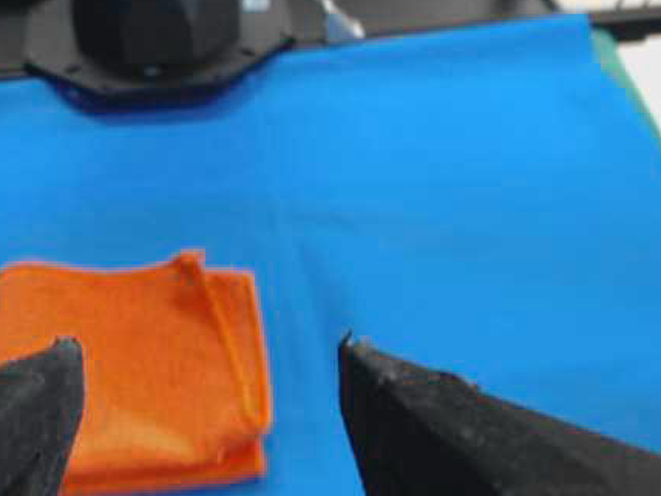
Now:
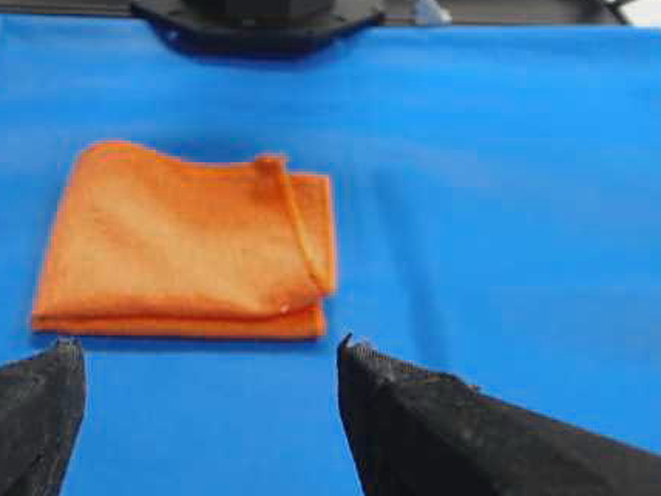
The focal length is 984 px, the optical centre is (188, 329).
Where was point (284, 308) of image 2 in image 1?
[221, 447]
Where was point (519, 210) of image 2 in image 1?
[456, 271]
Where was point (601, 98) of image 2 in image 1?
[529, 109]
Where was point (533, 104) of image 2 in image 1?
[459, 128]
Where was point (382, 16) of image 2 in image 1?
[292, 39]
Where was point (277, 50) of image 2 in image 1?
[185, 96]
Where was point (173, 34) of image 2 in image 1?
[74, 93]
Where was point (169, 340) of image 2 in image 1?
out of view
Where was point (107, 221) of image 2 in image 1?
hidden
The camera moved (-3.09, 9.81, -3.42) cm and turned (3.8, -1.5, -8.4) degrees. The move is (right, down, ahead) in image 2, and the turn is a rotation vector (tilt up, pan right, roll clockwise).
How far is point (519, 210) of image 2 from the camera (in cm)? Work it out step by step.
In image 1: (456, 271)
Lens distortion: small
Corrected for the turn = (456, 271) rotated by (-3.8, 1.5, 8.4) degrees = (485, 378)
Shift in y = 378 - 210 = 168 px
Pixels from centre = 378 - 329 = 49 px
Depth = (focal length * move down - pixels from centre * move ahead) / shift = (984 * 9.81 - 49 * (-3.42)) / 168 = (9653.04 - (-167.58)) / 168 = 9820.62 / 168 = 58.5 cm
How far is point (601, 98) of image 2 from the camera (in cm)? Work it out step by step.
In image 1: (529, 109)
Lens distortion: small
Corrected for the turn = (529, 109) rotated by (-3.8, 1.5, 8.4) degrees = (578, 228)
Shift in y = 228 - 98 = 130 px
Pixels from centre = 228 - 329 = -101 px
Depth = (focal length * move down - pixels from centre * move ahead) / shift = (984 * 9.81 - (-101) * (-3.42)) / 130 = (9653.04 - 345.42) / 130 = 9307.62 / 130 = 71.6 cm
